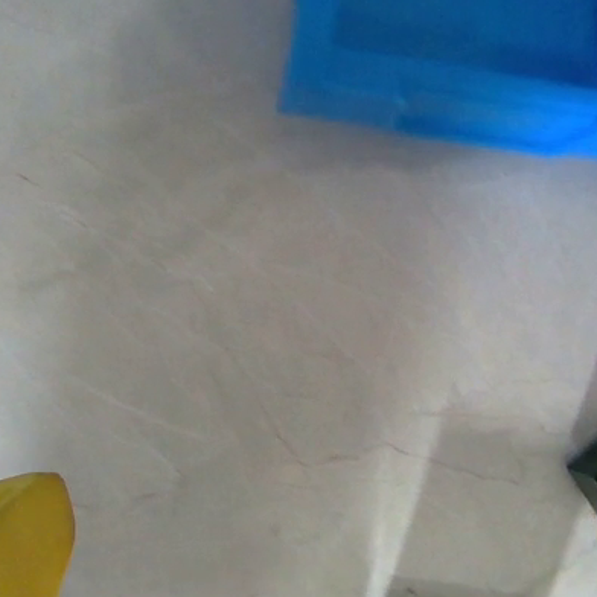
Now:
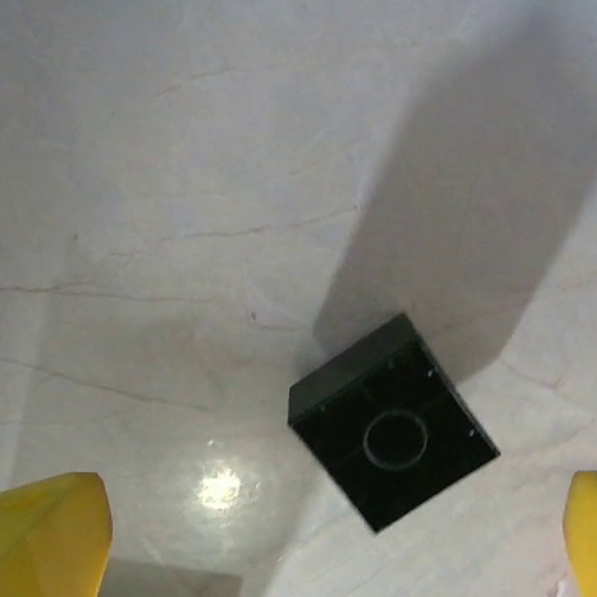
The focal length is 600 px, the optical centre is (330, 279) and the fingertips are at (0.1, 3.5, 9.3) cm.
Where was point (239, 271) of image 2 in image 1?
[535, 402]
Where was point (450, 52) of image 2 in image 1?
out of view
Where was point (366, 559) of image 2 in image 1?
out of view
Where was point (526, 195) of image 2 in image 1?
out of view
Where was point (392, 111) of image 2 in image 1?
out of view
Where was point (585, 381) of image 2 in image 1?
out of view
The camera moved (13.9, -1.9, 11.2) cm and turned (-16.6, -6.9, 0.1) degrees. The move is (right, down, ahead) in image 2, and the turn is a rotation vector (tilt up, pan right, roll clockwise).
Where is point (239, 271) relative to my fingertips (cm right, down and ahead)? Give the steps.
In image 1: (535, 402)
Lens distortion: small
Corrected for the turn = (535, 402) rotated by (16.6, 6.9, -0.1) degrees = (616, 227)
Disparity in x = 616 - 239 = 377 px
Pixels from centre = 616 - 330 = 286 px
Depth = (focal length * move right - pixels from centre * move ahead) / disparity = (600 * 13.9 - 286 * 11.2) / 377 = (8340 - 3203.2) / 377 = 5136.8 / 377 = 13.6 cm
Right of the camera = (x - centre x) * depth / focal length = (239 - 330) * 13.6 / 600 = -2.1 cm
Down from the camera = (y - centre y) * depth / focal length = (271 - 279) * 13.6 / 600 = -0.2 cm
From the fingertips = (right, down, depth) - fingertips = (-2.1, -0.2, 13.6) - (0.1, 3.5, 9.3) = (-2.2, -3.7, 4.3) cm
Between the fingers? no
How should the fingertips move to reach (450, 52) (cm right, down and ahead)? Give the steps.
In image 1: out of view, so can't triangulate
Estimated depth ~ 12.7 cm
Right of the camera = (x - centre x) * depth / focal length = (450 - 330) * 12.7 / 600 = 2.5 cm
Down from the camera = (y - centre y) * depth / focal length = (52 - 279) * 12.7 / 600 = -4.8 cm
From the fingertips = (right, down, depth) - fingertips = (2.5, -4.8, 12.7) - (0.1, 3.5, 9.3) = (2.4, -8.3, 3.4) cm
Between the fingers? no
